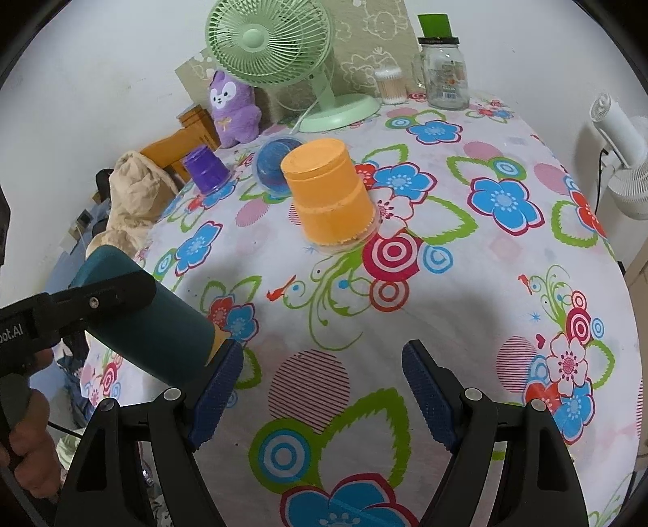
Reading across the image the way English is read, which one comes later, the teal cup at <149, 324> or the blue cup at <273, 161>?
The blue cup.
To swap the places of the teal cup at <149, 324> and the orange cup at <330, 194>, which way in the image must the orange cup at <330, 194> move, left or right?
Left.
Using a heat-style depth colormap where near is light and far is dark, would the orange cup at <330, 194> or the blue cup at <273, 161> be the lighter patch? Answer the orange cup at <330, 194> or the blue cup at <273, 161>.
The orange cup.
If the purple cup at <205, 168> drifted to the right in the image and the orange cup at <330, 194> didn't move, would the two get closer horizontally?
Yes.
